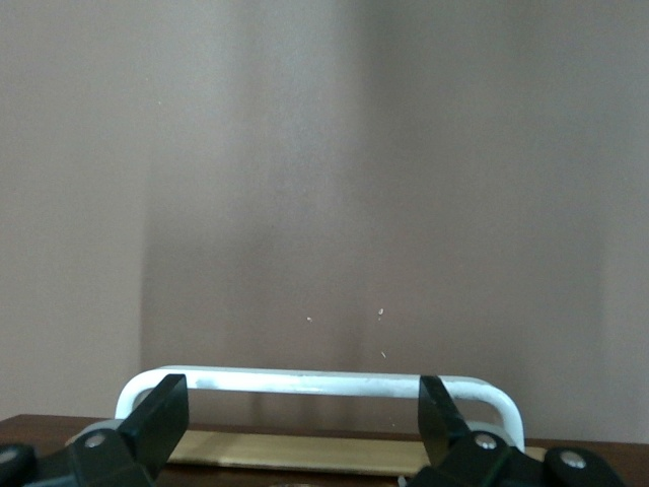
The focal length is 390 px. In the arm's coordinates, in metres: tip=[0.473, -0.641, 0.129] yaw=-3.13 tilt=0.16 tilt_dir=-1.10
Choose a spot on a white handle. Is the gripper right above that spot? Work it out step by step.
White handle: at (136, 385)
Going straight down, the gripper lands at: (328, 338)
Offset right in the picture ~ -0.076 m
Offset up in the picture ~ 0.003 m
Picture right, in the arm's axes = (cos(yaw), sin(yaw)) = (cos(-3.13), sin(-3.13)) = (-1.000, -0.012)
Picture up, in the arm's axes = (-sin(yaw), cos(yaw)) = (0.012, -1.000)
Move = offset right * picture right + offset up * picture up = -0.076 * (-1.000, -0.012) + 0.003 * (0.012, -1.000) = (0.076, -0.002) m
New position = tip + move = (0.473, -0.641) + (0.076, -0.002) = (0.549, -0.643) m
Length of the move = sqrt(0.076**2 + (-0.002)**2) = 0.076 m
Lined up (within 0.02 m)? 0.076 >= 0.02, so no
